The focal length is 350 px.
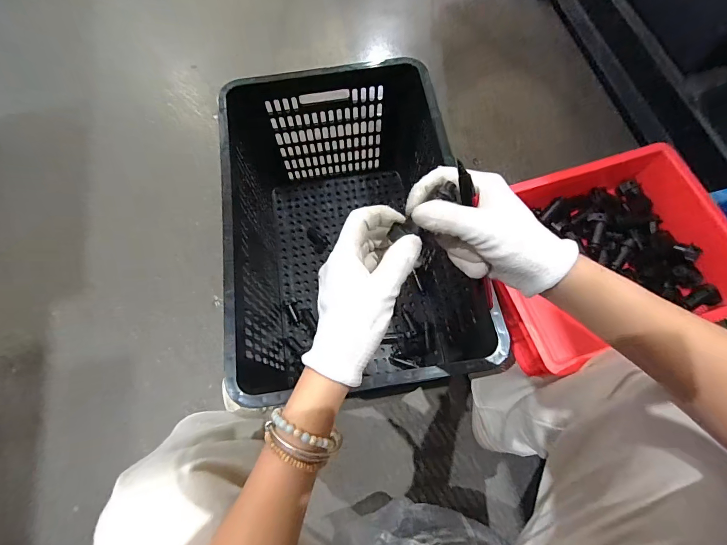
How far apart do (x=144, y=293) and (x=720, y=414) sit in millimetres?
932

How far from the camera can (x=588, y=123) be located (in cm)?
104.2

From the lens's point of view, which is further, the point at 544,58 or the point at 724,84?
the point at 544,58

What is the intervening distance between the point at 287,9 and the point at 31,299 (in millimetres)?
1066

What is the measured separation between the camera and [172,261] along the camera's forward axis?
0.83 m

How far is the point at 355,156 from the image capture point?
0.83 metres

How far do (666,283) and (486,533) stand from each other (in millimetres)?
464

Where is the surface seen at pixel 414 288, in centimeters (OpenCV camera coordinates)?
(11.2, 3.6, 78.5)

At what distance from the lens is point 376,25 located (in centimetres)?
117.7

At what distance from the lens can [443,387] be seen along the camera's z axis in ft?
2.40

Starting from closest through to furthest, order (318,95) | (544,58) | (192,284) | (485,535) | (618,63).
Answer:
(485,535) → (318,95) → (192,284) → (618,63) → (544,58)

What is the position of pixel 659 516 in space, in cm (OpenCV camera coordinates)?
(24.1, 19.8, 29.3)

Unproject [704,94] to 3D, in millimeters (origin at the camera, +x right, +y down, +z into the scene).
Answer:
(728, -382, 772)

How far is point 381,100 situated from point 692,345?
24.49 inches

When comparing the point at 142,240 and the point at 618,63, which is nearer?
the point at 142,240

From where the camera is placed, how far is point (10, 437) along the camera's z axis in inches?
28.31

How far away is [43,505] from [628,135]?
5.252ft

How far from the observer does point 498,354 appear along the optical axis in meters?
0.45

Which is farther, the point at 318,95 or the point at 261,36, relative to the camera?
the point at 261,36

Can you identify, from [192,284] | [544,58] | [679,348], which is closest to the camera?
[679,348]

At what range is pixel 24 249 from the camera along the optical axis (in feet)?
2.73

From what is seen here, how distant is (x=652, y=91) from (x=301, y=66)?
920mm

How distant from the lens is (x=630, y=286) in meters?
0.25
